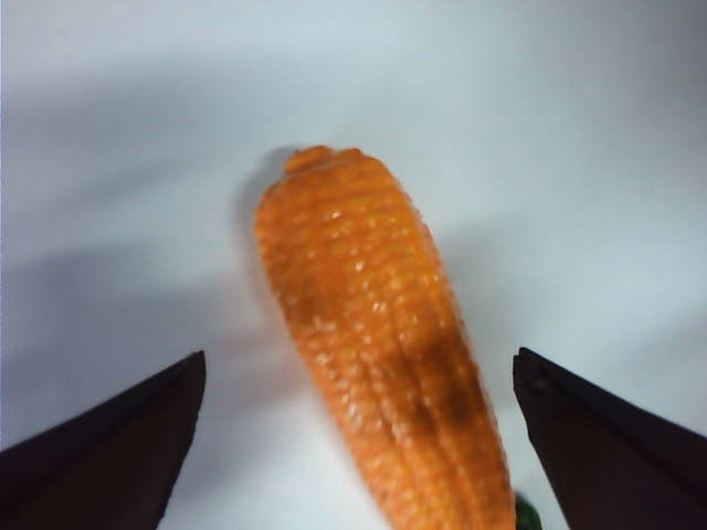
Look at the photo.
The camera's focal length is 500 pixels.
How much distance separates the camera from the spot at column 440, row 83? I need it in centimeters. Number only. 20.1
i need the depth for the spot at column 588, row 66
I need it in centimeters. Number only. 21.6
From the camera, how far is the spot at column 63, row 247? I need it in centimeters. Number only. 16.5
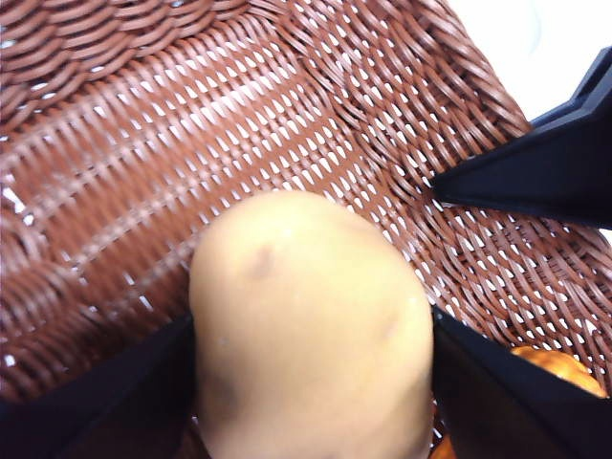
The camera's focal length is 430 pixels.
How much distance separates the camera from the potato at column 311, row 324? I need it in centimeters. Number only. 9.1
i need the depth for the spot at column 235, row 444
I need it in centimeters. Number only. 9.3
From the camera, how far is the spot at column 491, row 418? I need it in centimeters. Number only. 9.1
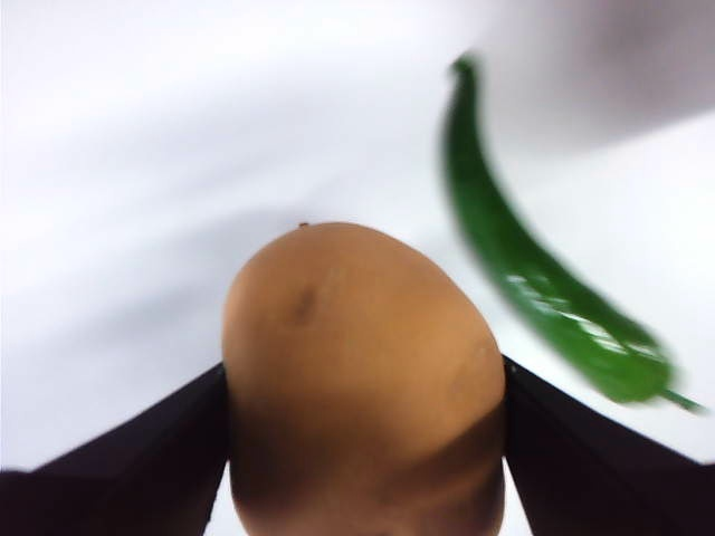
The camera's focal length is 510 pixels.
How much distance separates the camera from the cucumber at column 536, row 274? I need it in centimeters. Number only. 18.6
i need the depth for the white table at column 145, row 168
I need it in centimeters. Number only. 20.4
From the camera, how far is the potato at column 358, row 369? I need it in centimeters. Number only. 8.9
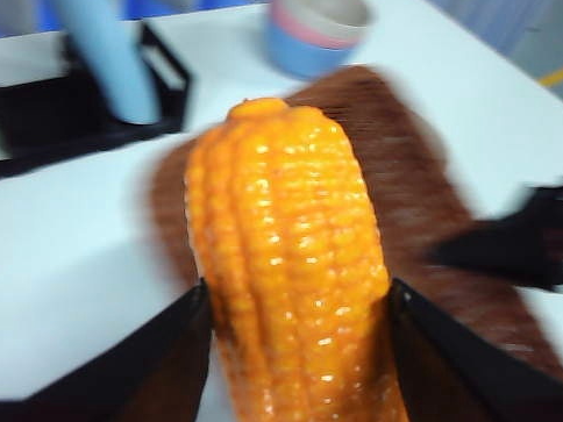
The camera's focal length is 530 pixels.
How much distance separates the camera from the corn at column 292, row 295? I need it in centimeters. Number only. 11.7
i need the depth for the spot at column 361, row 123
I need it in centimeters. Number only. 43.3
From the camera, how far is the spot at column 499, row 344? I need it in centimeters. Number only. 37.6
